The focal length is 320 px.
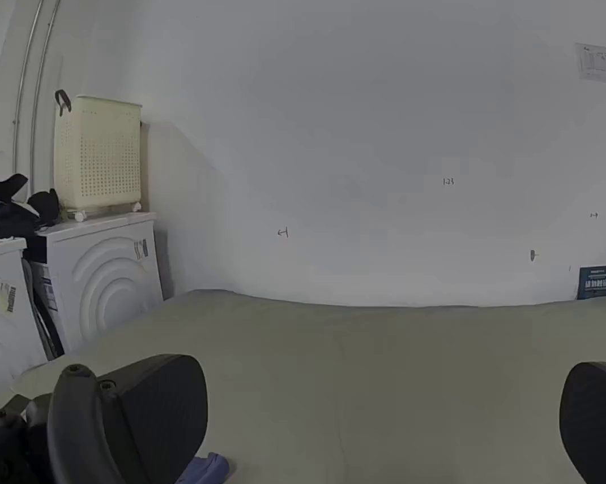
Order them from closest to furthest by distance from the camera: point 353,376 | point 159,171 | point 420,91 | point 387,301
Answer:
point 353,376, point 420,91, point 387,301, point 159,171

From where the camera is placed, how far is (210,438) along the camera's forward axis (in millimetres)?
537

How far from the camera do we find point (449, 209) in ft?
3.46

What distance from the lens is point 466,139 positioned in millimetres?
990

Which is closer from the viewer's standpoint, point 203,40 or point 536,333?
point 536,333

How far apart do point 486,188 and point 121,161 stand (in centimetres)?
151.3

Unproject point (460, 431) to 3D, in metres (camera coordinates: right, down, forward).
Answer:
(0.264, 0.360, 0.478)

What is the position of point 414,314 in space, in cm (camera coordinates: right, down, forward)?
(37.5, 25.8, 104.4)

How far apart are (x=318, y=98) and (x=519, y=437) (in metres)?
1.22

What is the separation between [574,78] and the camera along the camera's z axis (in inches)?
30.87

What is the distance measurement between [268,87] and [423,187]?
742 mm

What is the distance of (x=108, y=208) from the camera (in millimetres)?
1267

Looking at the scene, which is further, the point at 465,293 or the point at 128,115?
the point at 128,115

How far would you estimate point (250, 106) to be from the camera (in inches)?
49.36

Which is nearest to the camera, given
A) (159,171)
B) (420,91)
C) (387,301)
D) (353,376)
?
(353,376)

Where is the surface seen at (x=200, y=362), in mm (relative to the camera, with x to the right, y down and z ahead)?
(-287, 319, 817)

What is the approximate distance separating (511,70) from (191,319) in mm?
1471

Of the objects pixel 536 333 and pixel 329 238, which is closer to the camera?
pixel 536 333

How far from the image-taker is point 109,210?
1.27 meters

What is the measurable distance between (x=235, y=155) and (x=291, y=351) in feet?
2.73

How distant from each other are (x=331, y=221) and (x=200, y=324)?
0.60 metres

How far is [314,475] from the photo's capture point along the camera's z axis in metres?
0.44

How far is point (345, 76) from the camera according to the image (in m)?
1.10
